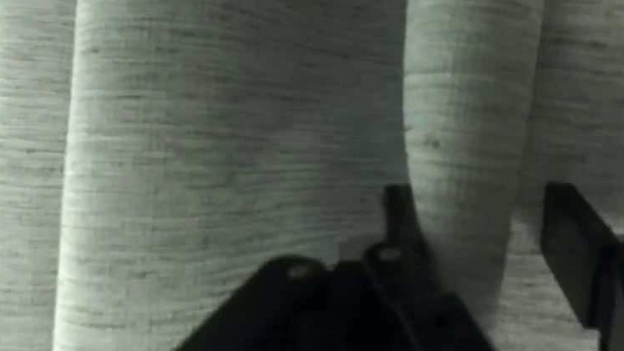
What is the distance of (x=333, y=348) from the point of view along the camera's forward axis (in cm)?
12.1

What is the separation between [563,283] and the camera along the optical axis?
0.151 m

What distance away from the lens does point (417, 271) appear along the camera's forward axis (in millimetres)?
119

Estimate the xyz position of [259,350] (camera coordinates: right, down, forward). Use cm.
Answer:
(-0.8, 2.8, 10.1)

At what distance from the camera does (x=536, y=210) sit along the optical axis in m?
0.169

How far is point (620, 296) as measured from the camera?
0.369 feet

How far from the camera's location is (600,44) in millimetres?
160

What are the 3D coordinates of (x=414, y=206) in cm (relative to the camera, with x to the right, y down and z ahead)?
(2.6, 0.8, 15.7)

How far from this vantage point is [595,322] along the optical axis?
13.4cm

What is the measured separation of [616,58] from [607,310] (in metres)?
0.072

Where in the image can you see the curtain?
(243,93)

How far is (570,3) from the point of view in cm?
16.2

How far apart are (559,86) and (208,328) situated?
0.115 metres
